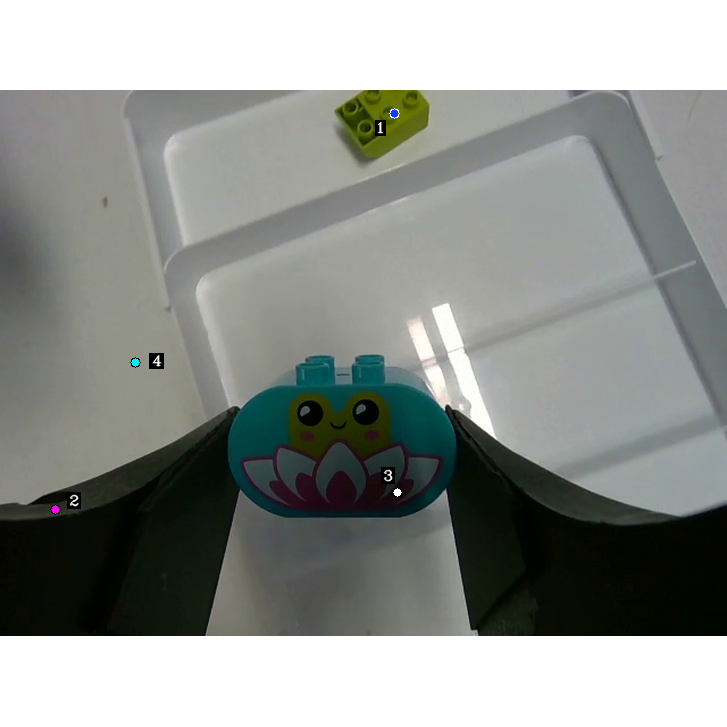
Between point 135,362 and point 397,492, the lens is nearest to point 397,492.
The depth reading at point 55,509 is 6.5 centimeters.
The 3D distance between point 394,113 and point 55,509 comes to 26.2 centimeters.
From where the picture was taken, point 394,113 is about 25.6 centimeters away.
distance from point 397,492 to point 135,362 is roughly 22.0 centimeters
